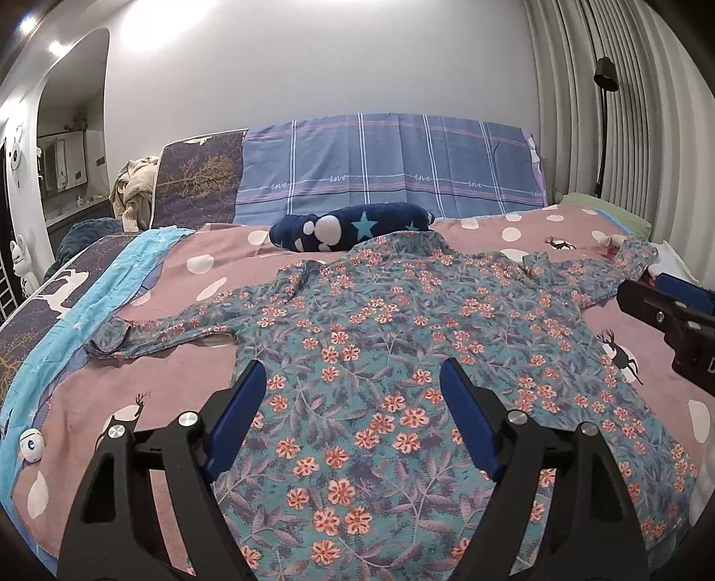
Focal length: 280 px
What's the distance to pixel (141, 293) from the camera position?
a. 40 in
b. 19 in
b
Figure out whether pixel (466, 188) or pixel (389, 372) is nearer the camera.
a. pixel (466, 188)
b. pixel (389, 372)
b
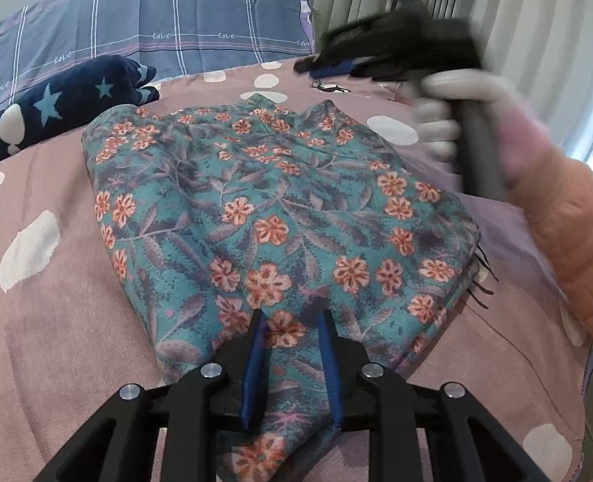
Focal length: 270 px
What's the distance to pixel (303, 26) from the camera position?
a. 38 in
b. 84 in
a
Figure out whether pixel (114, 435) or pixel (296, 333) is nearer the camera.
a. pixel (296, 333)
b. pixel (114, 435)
b
